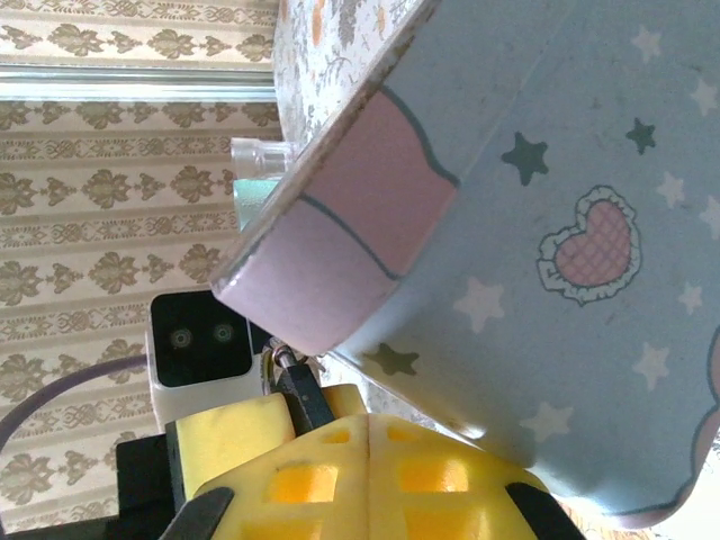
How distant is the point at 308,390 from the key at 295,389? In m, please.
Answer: It's about 0.004 meters.
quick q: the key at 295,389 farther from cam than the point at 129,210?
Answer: no
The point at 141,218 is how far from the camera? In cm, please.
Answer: 72.8 centimeters, roughly.
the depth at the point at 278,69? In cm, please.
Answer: 71.0 centimeters.
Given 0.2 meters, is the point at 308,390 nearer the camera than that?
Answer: yes
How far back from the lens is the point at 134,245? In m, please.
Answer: Looks like 0.717 meters.
